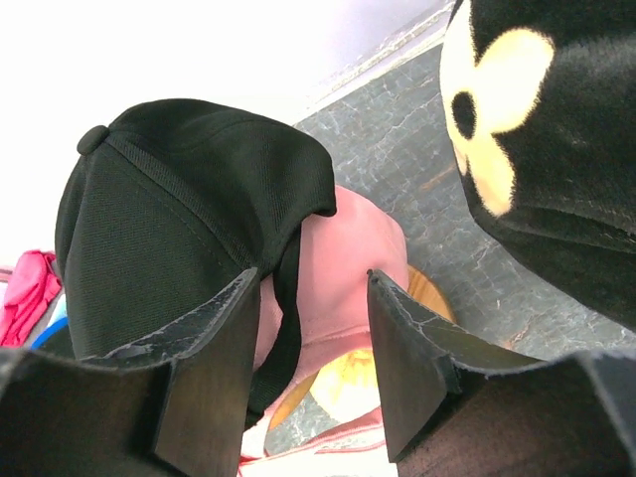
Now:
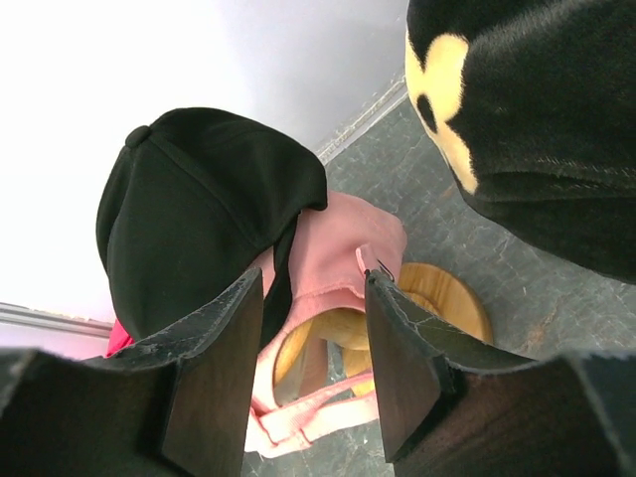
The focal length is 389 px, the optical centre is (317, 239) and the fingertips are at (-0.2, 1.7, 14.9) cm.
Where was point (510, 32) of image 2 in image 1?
[624, 52]
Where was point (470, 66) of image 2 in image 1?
[556, 80]
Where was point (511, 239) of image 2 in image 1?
[490, 248]
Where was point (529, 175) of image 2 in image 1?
[584, 220]
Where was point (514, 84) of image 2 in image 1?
[611, 118]
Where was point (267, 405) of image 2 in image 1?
[253, 455]
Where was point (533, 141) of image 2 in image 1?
[609, 188]
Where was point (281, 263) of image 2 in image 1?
[283, 293]
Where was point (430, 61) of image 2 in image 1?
[491, 56]
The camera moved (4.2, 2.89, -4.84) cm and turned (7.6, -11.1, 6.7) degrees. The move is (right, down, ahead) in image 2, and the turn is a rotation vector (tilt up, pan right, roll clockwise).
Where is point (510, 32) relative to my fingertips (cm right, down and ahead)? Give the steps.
In image 1: (624, 52)
Lens distortion: small
Corrected for the turn = (624, 52) rotated by (-7.6, 11.1, -6.7) degrees = (716, 42)
Disparity in x = 716 − 510 = 206 px
Pixels from centre = 716 − 317 = 399 px
Depth = (focal length × move right − pixels from centre × move ahead) / disparity = (389 × 4.2 − 399 × (-4.84)) / 206 = (1633.8 − (-1931.16)) / 206 = 3564.96 / 206 = 17.3 cm
Right of the camera = (x − centre x) × depth / focal length = (510 − 317) × 17.3 / 389 = 8.6 cm
Down from the camera = (y − centre y) × depth / focal length = (32 − 239) × 17.3 / 389 = -9.2 cm
From the fingertips = (right, down, depth) − fingertips = (8.6, -9.2, 17.3) − (-0.2, 1.7, 14.9) = (8.8, -10.9, 2.4) cm
If I closed now, would that point be between the fingertips? no
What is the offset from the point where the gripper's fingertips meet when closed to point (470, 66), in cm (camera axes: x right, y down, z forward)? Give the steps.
In image 1: (556, 80)
Lens distortion: small
Corrected for the turn = (556, 80) rotated by (-7.6, 11.1, -6.7) degrees = (637, 86)
Disparity in x = 637 − 470 = 167 px
Pixels from centre = 637 − 317 = 320 px
Depth = (focal length × move right − pixels from centre × move ahead) / disparity = (389 × 4.2 − 320 × (-4.84)) / 167 = (1633.8 − (-1548.8)) / 167 = 3182.6 / 167 = 19.1 cm
Right of the camera ≈ 7.5 cm
Down from the camera ≈ -8.6 cm
From the fingertips = (right, down, depth) − fingertips = (7.5, -8.6, 19.1) − (-0.2, 1.7, 14.9) = (7.7, -10.3, 4.2) cm
If I closed now, would that point be between the fingertips? no
